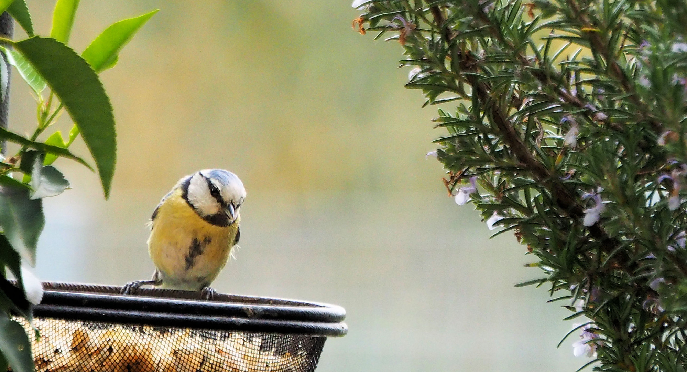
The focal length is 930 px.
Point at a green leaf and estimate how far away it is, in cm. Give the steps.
Location: (77, 98)
Edges: (39, 36), (109, 193)
Size in the image = sqrt((109 - 39)^2 + (193 - 36)^2) = 172 px
Physical size: about 8.5 cm
Distance from the camera = focal length * physical size / size in the image = 930 * 8.5 / 172 = 46.0 cm
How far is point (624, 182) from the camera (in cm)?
43.9
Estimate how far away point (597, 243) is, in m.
0.459
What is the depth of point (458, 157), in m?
0.482
